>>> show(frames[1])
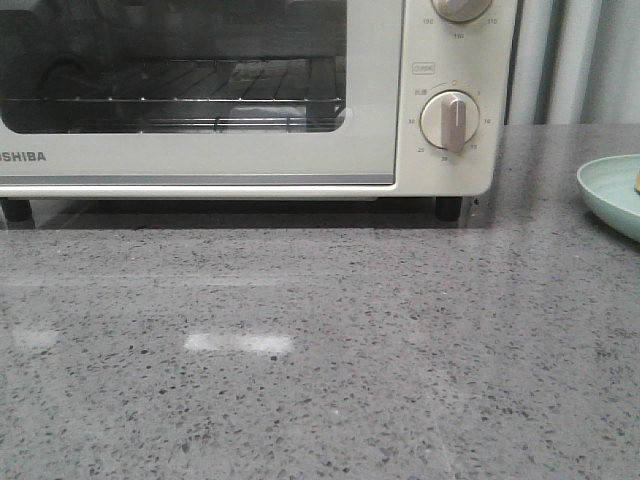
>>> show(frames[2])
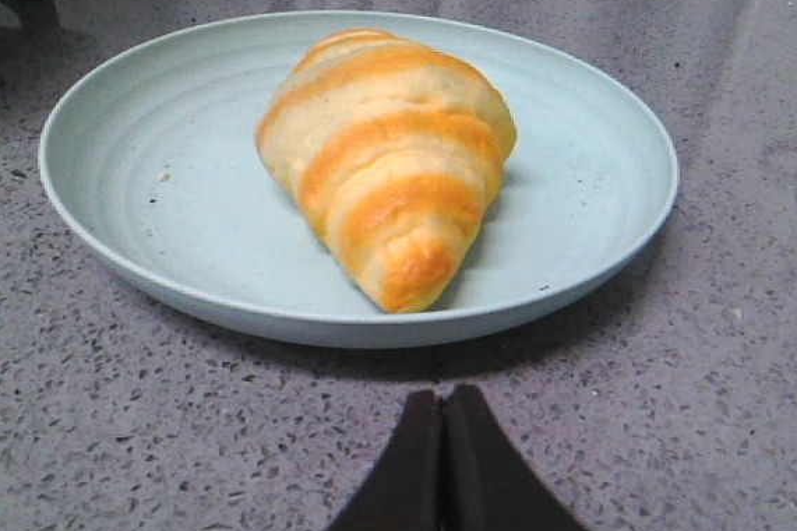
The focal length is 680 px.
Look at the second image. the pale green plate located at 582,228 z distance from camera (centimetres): 23.2
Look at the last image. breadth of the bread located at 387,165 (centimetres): 8.0
